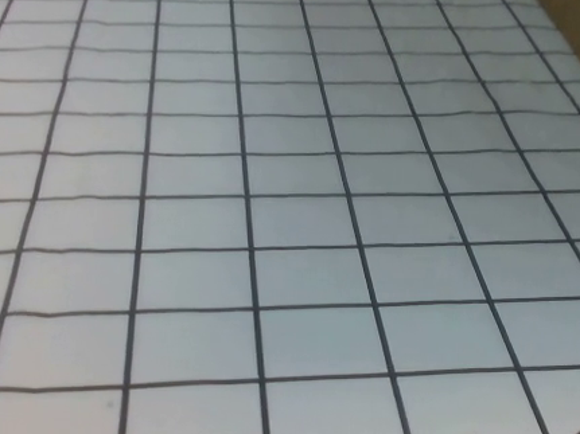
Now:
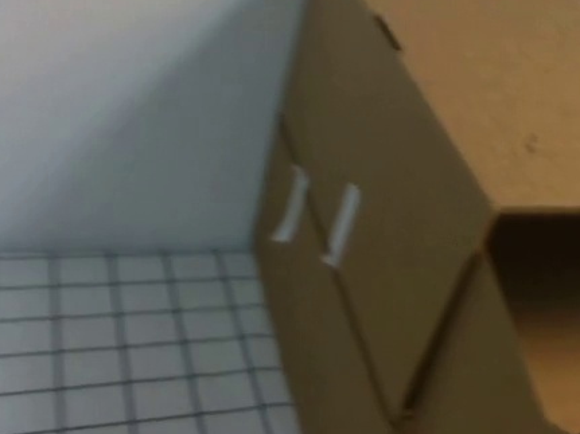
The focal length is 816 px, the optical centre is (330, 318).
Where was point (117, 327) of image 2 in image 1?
out of view
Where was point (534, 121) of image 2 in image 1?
out of view
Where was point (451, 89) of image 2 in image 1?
out of view
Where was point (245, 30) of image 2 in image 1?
out of view
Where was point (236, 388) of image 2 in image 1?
[497, 19]
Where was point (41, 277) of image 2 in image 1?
out of view
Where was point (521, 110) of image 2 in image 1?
out of view
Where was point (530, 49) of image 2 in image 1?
out of view
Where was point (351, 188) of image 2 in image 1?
out of view
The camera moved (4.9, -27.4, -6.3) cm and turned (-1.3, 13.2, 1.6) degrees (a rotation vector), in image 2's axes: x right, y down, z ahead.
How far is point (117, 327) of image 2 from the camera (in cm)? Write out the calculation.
In image 1: out of view, so can't triangulate
Depth ~ 66.3 cm
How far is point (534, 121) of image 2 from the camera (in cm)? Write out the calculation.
In image 1: out of view, so can't triangulate
Depth ~ 40.9 cm
